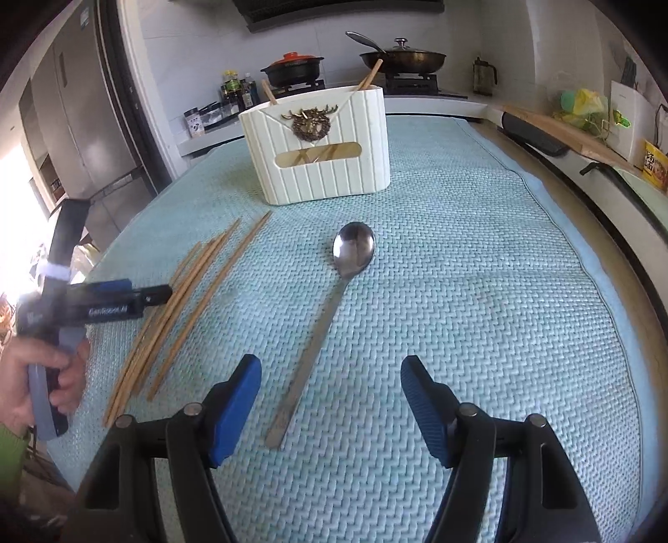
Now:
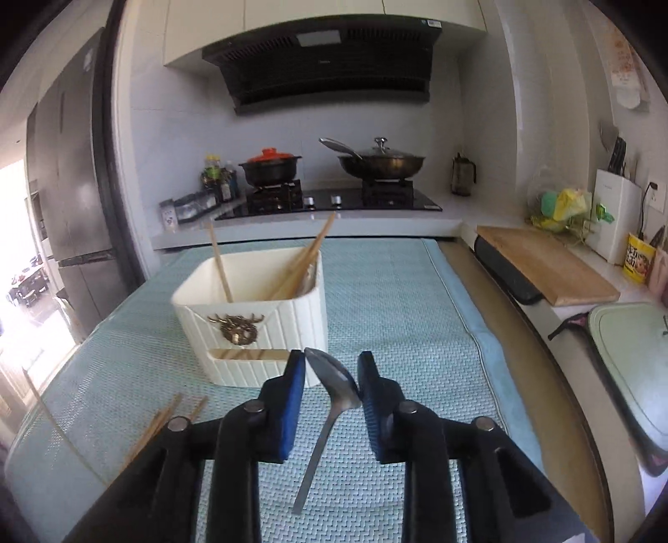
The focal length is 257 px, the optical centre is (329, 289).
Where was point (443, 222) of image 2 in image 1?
[469, 104]
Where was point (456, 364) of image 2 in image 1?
[505, 184]
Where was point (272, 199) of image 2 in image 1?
hidden
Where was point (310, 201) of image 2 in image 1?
hidden
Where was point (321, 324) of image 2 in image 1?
[385, 125]
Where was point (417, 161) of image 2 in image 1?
[439, 57]
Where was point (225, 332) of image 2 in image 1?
[297, 128]
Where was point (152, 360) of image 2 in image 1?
[200, 213]
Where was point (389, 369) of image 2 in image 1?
[446, 181]
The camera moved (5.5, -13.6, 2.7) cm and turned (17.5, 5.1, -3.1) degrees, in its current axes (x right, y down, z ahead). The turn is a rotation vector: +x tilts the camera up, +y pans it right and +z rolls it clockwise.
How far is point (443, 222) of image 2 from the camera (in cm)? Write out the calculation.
Match in image 1: (469, 104)
Lens distortion: too large to triangulate
Depth ≈ 63.7 cm
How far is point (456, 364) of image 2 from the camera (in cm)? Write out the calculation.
Match in image 1: (505, 184)
Lens distortion: too large to triangulate
Depth ≈ 29.3 cm
